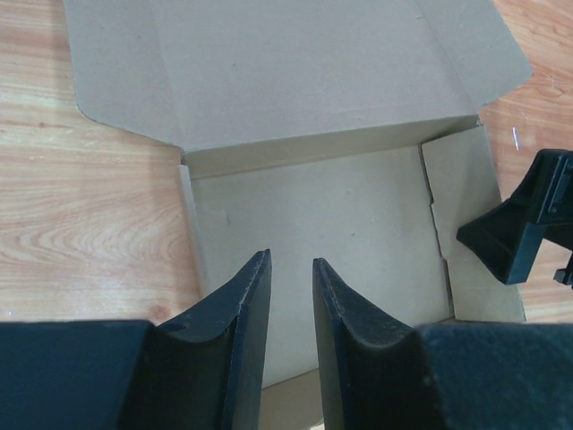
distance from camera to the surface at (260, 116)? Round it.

around 25 centimetres

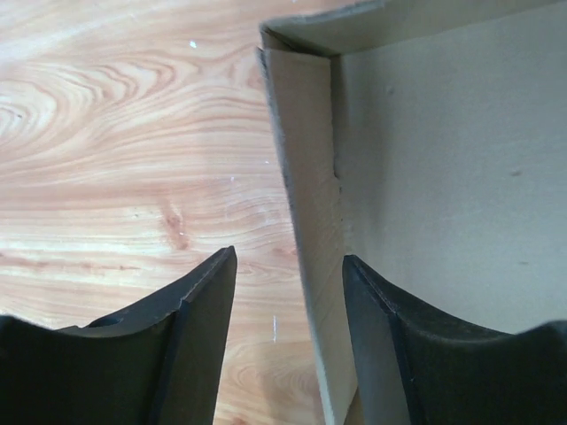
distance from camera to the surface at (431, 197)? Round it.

around 17 centimetres

